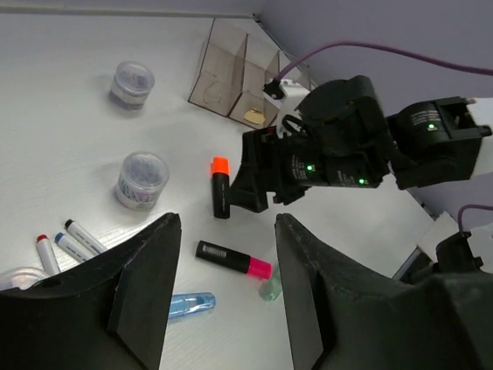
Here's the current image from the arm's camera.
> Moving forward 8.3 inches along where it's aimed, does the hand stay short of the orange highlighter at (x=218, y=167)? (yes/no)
yes
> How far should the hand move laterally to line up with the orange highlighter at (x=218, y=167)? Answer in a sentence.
The horizontal offset in the image from the tool tip to the orange highlighter at (x=218, y=167) is 1.0 inches to the left.
